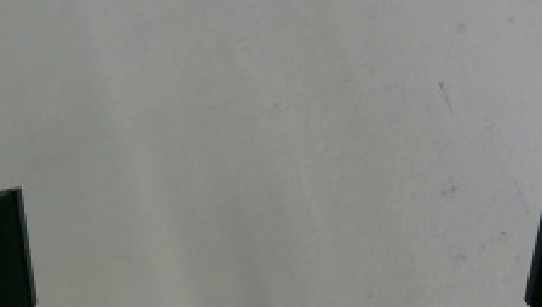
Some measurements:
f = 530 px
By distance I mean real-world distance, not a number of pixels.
The direct distance between the spot at [441, 6] and the spot at [264, 197] works out to 11 cm.
In camera coordinates, the spot at [20, 71] has a depth of 22 cm.
Measured in 3D, the distance from the spot at [458, 194] to the spot at [257, 242] is 9 cm.
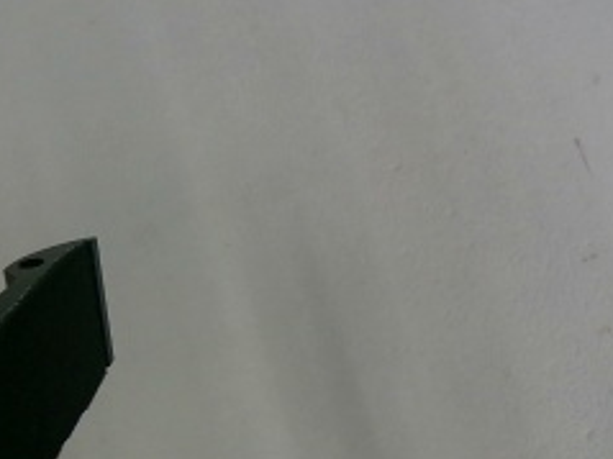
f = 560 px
The direct distance between the spot at [252, 339] and the spot at [598, 239] works out to 14 cm.
In camera coordinates, the spot at [447, 237] has a depth of 21 cm.
Measured in 3D, the distance from the spot at [447, 237] to the spot at [491, 296] is 3 cm.
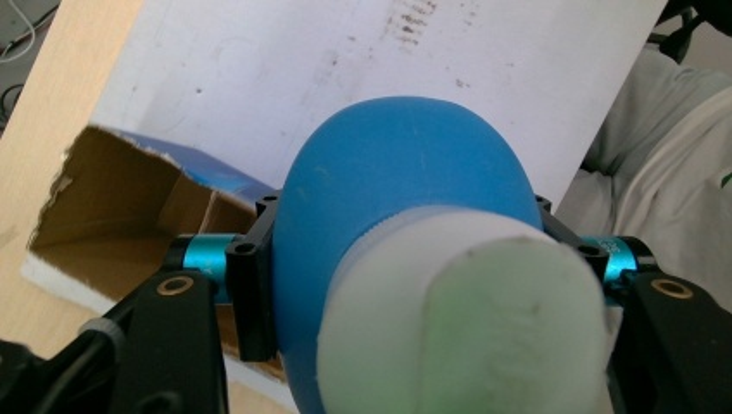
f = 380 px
The direct distance between the spot at [259, 332] and the spot at [639, 173] works out to 59 cm.
In camera coordinates, the spot at [145, 171] has a depth of 34 cm.
Measured in 3D, the distance from the spot at [430, 85] to the spot at [420, 171] is 36 cm.
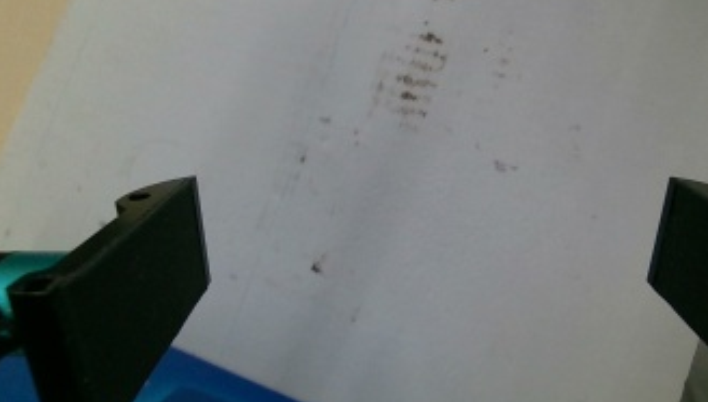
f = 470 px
The direct distance between the spot at [426, 392] and the spot at [480, 333] works out to 5 cm.
In camera coordinates, the spot at [411, 307] has a depth of 32 cm.
Measured in 3D, the distance from the spot at [240, 24] to the spot at [288, 150] is 10 cm.
